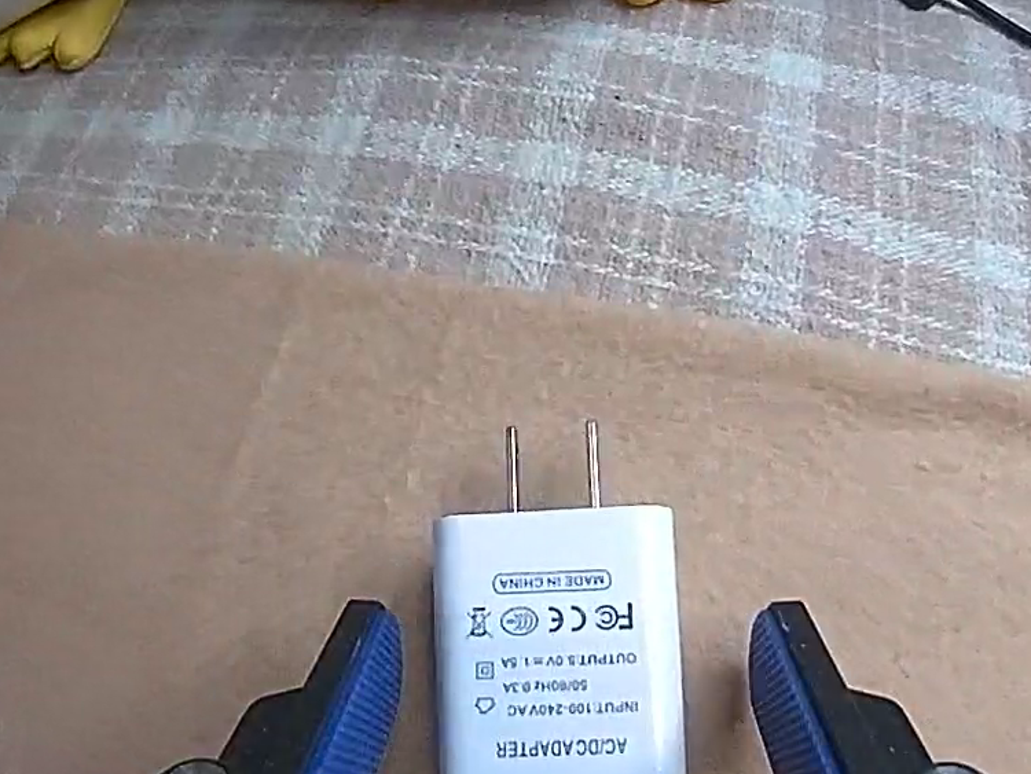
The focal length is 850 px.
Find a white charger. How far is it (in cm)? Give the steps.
Location: (556, 604)
Endpoints: (435, 636), (679, 625)
Span in pixels = √((679 - 435)² + (636 - 625)²) = 244 px
Actual span ≈ 3.4 cm
Distance from the camera = focal length · actual span / span in pixels = 850 · 3.4 / 244 = 11.8 cm
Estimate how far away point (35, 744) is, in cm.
13.1
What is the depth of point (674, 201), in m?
0.17
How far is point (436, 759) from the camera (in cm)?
13.0
